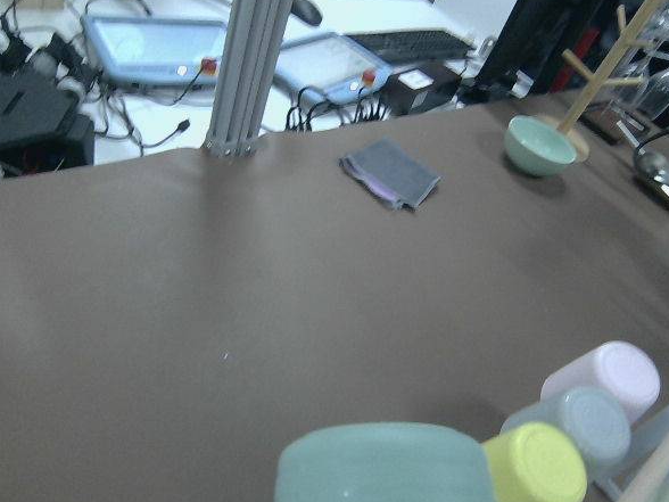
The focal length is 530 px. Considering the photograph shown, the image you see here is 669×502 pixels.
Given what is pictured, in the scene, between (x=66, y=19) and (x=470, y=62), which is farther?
(x=470, y=62)

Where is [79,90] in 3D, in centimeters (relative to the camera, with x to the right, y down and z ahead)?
(-39.0, -24.5, 82.0)

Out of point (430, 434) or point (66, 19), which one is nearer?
point (430, 434)

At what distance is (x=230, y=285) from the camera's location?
54.3cm

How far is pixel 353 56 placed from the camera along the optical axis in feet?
3.644

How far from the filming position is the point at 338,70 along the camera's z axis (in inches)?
41.37

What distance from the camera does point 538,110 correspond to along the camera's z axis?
3.516ft

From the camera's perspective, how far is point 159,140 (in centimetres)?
79.4

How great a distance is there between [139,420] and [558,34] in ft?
4.049

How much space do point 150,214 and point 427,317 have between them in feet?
1.060

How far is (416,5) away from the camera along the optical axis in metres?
1.448

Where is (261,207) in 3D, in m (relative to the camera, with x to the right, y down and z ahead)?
(-0.087, -0.051, 0.632)

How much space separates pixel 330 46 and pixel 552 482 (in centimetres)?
98.5

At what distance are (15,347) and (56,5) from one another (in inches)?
30.79

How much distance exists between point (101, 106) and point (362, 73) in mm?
503

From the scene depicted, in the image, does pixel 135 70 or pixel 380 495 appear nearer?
pixel 380 495

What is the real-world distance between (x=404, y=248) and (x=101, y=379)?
374 millimetres

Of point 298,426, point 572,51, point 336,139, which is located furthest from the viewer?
point 572,51

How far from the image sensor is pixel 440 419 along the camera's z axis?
1.669ft

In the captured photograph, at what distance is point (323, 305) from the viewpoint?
56.1 cm

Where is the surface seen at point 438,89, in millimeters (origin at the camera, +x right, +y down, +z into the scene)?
(198, -307, 1008)

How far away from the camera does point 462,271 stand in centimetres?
66.6

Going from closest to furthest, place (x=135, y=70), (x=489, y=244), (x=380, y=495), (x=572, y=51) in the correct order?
1. (x=380, y=495)
2. (x=489, y=244)
3. (x=135, y=70)
4. (x=572, y=51)
